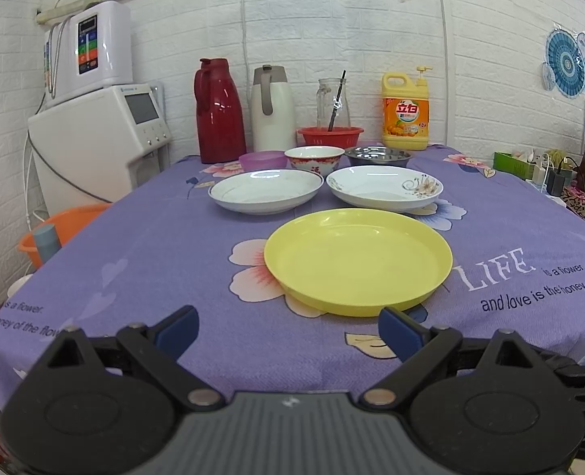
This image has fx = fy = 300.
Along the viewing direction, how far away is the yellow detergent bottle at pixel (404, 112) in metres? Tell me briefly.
It's about 0.773 m away.
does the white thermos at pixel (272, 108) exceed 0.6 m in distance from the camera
yes
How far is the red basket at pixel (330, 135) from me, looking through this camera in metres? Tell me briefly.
Somewhere near 0.737 m.
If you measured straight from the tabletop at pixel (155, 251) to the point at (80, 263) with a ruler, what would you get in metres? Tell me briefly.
That's roughly 0.112 m.
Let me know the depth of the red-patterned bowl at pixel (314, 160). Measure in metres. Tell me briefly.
Somewhere near 0.507 m.
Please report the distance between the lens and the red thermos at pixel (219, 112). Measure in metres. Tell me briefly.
0.742 m.
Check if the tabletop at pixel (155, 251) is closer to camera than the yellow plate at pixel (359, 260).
no
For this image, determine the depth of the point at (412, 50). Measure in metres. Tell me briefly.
Approximately 0.777 m.
